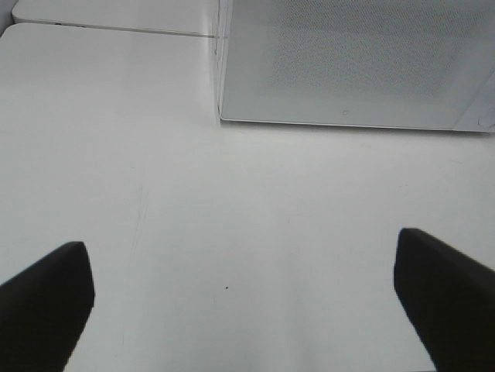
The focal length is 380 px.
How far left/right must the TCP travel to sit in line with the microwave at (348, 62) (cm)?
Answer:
11.4 centimetres right, approximately.
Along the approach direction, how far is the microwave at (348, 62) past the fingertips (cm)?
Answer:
32.1 centimetres in the pointing direction.
